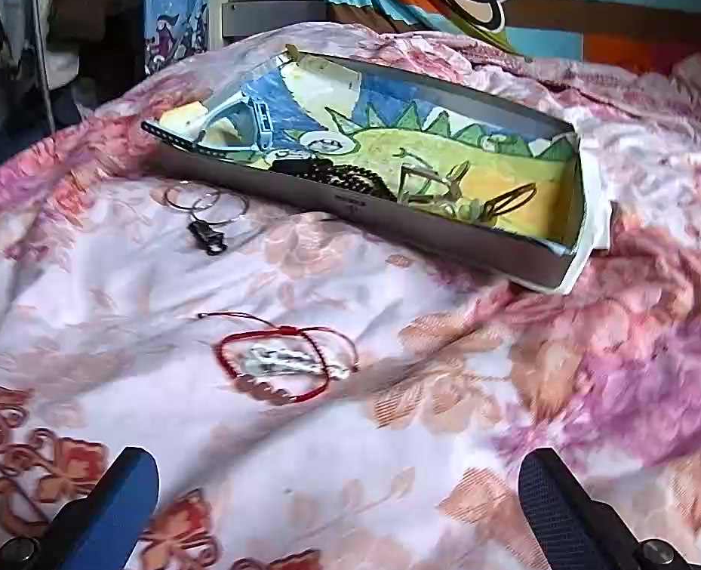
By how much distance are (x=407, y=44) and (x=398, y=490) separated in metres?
0.758

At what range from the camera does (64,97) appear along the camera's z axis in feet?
3.378

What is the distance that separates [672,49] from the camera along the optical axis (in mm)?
1177

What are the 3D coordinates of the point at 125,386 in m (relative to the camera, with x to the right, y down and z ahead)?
(-0.094, 0.041, 0.174)

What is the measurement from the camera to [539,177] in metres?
0.404

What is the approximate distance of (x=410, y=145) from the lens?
436 millimetres

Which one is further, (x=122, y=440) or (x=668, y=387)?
(x=668, y=387)

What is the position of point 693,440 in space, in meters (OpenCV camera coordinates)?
(0.186, 0.078, 0.188)

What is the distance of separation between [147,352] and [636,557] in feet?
0.683

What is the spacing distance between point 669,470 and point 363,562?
14.9 cm

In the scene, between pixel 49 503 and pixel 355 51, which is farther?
pixel 355 51

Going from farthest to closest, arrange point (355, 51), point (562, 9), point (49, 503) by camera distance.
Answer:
point (562, 9)
point (355, 51)
point (49, 503)

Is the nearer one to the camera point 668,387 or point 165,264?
point 668,387

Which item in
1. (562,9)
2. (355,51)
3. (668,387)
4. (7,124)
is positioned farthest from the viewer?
(562,9)

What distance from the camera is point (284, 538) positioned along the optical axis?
138 mm

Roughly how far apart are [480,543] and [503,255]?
204mm

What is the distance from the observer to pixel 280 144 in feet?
1.382

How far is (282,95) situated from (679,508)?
50.8cm

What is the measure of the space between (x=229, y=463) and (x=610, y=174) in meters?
0.568

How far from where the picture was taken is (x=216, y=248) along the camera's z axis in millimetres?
304

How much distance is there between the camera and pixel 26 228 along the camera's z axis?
0.293 metres

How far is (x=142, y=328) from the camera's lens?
242 mm

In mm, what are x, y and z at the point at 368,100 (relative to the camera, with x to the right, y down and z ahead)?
(21, -208, 494)
